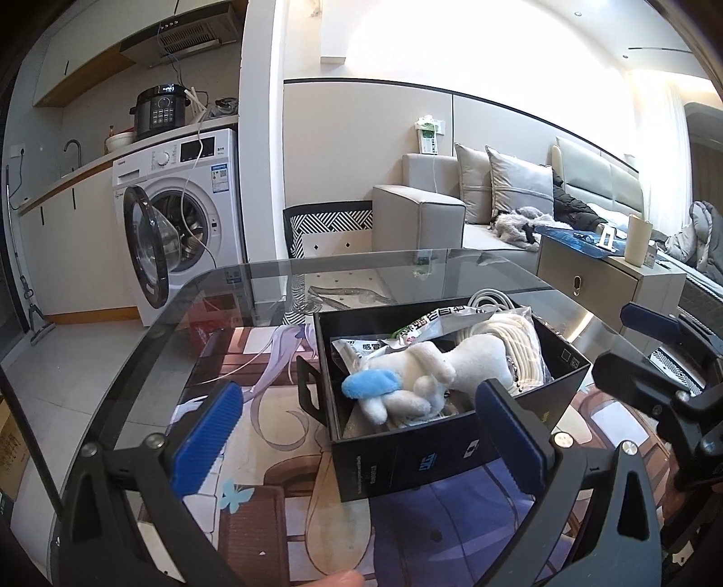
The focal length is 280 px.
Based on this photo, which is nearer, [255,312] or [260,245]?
[255,312]

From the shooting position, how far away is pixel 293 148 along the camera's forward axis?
1.38 m

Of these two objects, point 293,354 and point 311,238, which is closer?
point 293,354

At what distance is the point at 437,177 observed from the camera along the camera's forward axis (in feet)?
4.72

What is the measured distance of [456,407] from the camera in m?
0.15

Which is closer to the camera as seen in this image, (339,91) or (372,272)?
(372,272)

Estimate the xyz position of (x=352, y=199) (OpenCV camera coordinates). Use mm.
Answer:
(-46, -598, 1572)

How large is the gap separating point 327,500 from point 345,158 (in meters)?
1.62

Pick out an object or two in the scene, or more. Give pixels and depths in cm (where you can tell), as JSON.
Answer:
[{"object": "black cardboard box", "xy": [434, 447], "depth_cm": 13.0}, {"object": "clear bag", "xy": [520, 343]}, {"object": "round glass table", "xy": [253, 289]}]

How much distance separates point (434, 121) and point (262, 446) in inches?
68.10

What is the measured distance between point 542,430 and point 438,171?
1617 mm

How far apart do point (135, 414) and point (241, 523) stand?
161mm

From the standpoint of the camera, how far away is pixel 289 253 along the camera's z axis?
1.61 m

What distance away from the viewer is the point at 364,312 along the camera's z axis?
8.68 inches

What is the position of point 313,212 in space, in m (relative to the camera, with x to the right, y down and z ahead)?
(-0.271, -0.508, 1.544)

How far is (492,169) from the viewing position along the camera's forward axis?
124.2 cm

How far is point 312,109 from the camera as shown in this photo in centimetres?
129.6

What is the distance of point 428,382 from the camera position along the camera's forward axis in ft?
0.41
